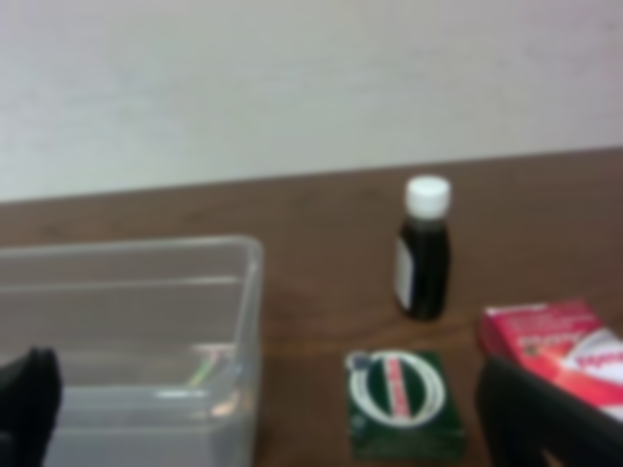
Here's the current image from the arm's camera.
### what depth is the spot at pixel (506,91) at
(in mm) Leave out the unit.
572

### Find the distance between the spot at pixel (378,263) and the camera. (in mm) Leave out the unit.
422

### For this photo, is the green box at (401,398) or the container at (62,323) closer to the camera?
green box

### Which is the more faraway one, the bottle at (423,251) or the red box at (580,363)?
bottle

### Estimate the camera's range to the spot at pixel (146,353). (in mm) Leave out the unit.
329

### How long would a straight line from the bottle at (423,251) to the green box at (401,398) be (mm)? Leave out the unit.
108

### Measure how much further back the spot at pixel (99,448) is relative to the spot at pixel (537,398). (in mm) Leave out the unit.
135

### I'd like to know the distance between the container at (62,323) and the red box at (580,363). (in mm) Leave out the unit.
364

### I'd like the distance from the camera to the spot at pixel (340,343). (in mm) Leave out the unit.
336

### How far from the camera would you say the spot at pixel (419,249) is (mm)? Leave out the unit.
318

